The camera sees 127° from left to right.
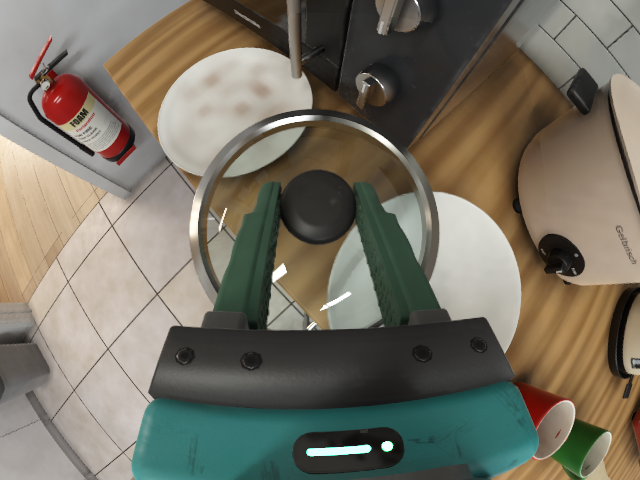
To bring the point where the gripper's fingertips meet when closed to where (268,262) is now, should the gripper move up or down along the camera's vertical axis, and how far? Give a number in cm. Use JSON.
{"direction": "down", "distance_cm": 3.5}

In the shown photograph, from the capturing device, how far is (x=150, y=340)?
1.126m

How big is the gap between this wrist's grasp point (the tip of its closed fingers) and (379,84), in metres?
0.133

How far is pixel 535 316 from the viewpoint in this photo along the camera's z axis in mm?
312

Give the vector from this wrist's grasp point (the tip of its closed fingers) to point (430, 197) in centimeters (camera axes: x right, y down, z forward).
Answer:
(8.2, -0.5, 3.3)

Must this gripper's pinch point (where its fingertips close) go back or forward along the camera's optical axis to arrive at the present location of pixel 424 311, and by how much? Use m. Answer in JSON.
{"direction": "back", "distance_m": 0.087}

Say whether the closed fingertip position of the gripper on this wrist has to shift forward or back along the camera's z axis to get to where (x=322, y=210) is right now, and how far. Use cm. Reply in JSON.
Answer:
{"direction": "back", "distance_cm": 1.9}

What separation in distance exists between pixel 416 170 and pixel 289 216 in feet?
0.359

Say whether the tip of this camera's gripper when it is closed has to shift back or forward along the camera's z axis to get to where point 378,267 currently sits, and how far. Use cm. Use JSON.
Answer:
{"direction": "back", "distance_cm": 5.8}

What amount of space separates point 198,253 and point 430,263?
0.161 m

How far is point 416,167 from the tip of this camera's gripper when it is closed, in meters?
0.086

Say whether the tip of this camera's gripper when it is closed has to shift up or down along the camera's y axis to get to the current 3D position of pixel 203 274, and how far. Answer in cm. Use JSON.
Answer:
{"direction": "down", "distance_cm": 5.0}

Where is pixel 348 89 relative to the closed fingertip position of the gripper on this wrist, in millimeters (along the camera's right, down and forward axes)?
(34, -146, 133)

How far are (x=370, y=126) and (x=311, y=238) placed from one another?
0.112m

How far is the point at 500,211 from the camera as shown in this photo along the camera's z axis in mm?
331

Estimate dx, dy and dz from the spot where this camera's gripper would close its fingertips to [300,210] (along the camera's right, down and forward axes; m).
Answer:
(-0.008, 0.011, -0.020)

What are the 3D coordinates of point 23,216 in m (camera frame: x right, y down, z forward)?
(-1.928, -0.153, 1.168)

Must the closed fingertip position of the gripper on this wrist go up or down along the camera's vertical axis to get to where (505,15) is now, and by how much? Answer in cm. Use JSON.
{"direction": "up", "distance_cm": 11.2}

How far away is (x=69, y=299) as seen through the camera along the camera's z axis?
1124mm

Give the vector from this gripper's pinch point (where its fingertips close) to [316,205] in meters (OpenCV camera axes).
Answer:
(0.000, 0.009, -0.019)
